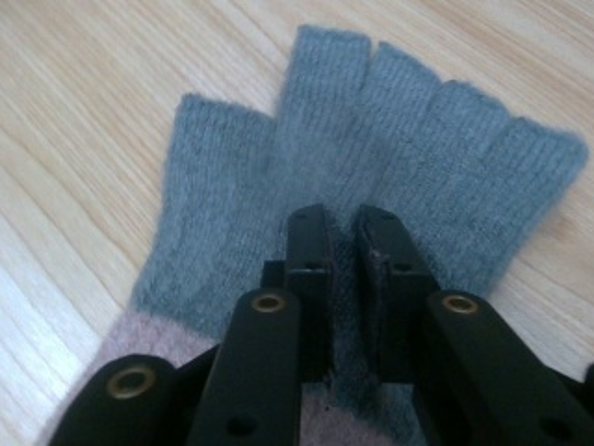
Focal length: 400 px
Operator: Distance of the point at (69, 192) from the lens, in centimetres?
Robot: 12.1 centimetres
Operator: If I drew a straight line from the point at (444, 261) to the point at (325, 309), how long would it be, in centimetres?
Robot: 3.8 centimetres
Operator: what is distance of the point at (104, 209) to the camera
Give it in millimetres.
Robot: 120 millimetres
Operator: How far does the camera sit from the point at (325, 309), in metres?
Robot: 0.076 metres
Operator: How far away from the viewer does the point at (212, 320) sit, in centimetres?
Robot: 9.2 centimetres
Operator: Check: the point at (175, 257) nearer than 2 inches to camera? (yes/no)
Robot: no
